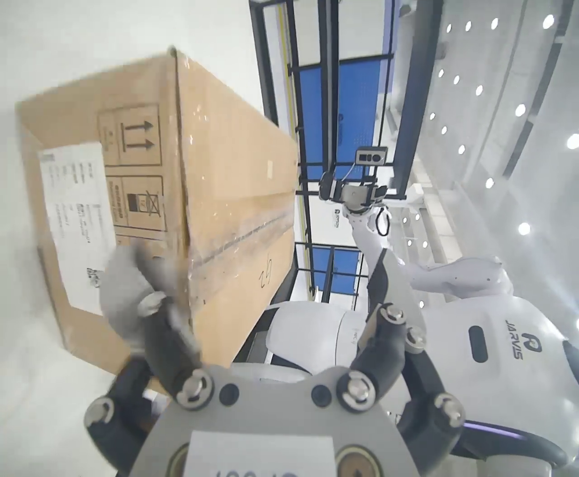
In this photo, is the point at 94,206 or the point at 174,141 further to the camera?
the point at 94,206

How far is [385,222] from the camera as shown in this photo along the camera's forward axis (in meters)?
0.535

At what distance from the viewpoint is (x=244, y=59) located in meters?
0.472

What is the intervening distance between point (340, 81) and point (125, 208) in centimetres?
297.5

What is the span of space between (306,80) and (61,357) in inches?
122.48

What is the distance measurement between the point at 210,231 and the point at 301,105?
306.6cm

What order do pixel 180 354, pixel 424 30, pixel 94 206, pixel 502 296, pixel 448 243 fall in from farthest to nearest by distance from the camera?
pixel 448 243, pixel 424 30, pixel 502 296, pixel 94 206, pixel 180 354

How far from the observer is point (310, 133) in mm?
2824

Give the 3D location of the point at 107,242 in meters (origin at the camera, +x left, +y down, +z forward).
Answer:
(0.112, 0.000, 0.140)

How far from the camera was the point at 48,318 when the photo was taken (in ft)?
0.586

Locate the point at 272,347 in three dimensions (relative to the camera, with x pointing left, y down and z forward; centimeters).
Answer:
(1.0, 28.4, 57.9)

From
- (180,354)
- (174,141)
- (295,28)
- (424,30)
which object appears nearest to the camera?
(180,354)

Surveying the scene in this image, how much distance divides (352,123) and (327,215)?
1439 millimetres

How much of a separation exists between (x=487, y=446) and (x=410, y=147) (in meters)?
0.923

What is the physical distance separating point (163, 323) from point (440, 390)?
0.092 m

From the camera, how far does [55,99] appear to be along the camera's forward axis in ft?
0.426

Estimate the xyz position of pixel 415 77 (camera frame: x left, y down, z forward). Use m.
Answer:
(-0.512, -0.612, 0.757)

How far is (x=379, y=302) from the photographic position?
9.3cm

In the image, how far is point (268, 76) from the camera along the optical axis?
3.655ft

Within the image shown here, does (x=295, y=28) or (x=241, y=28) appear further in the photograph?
(x=295, y=28)

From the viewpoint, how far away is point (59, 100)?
0.129 metres

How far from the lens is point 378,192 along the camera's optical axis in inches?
17.31

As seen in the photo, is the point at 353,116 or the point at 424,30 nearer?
the point at 424,30
